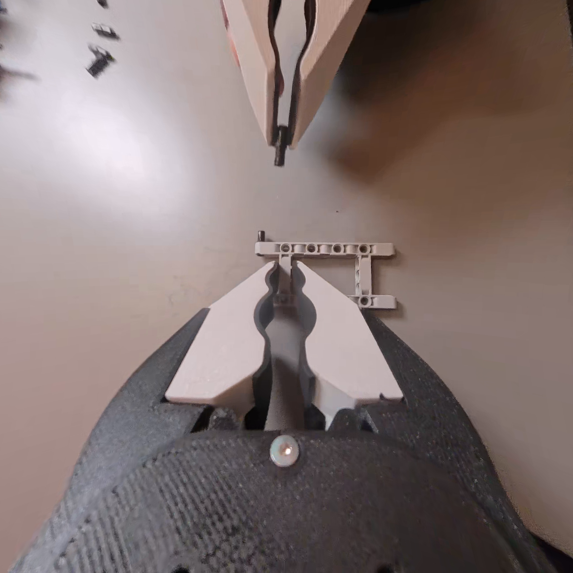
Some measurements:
(1) How far is the spot at (203, 496) away from the short black pin at (262, 234)? A rough figure will do.
Solution: Straight line: 5 inches.
(2) How far into the scene is the spot at (407, 144), counting from the camera? A rough figure will do.
Solution: 6 inches or so.
(3) Checking: how far is the spot at (378, 157) from my camera right now? A rough figure will do.
Solution: Estimated at 6 inches.
(4) camera to the short black pin at (262, 234) distance pls
A rough figure will do.
Solution: Its depth is about 6 inches.
(5) I'd like the distance from the camera to the spot at (437, 23). A rough figure will do.
Solution: I'd estimate 7 inches.
(6) How far would I have to move to get from the spot at (437, 23) to the spot at (556, 377) in a straight line? A rough figure will do.
Solution: roughly 10 inches
(7) Tell me which of the spot at (203, 496) and the spot at (290, 278) is more distant from the lens.
Solution: The spot at (290, 278) is the more distant one.
(8) Tell me the distance between the camera and the spot at (556, 377). A rough figure will do.
Solution: I'd estimate 6 inches.
